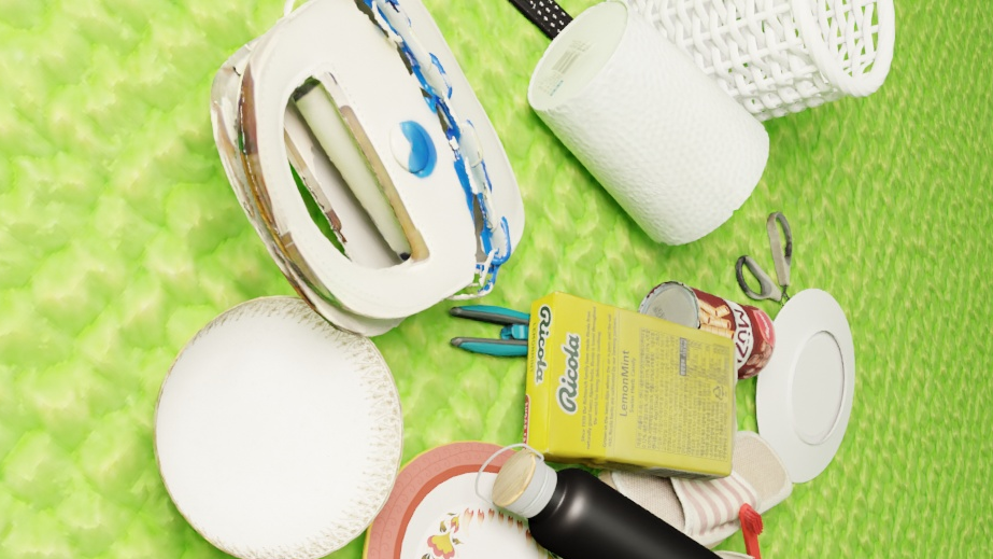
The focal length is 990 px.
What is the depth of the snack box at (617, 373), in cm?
75.8
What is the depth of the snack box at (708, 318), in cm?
88.4
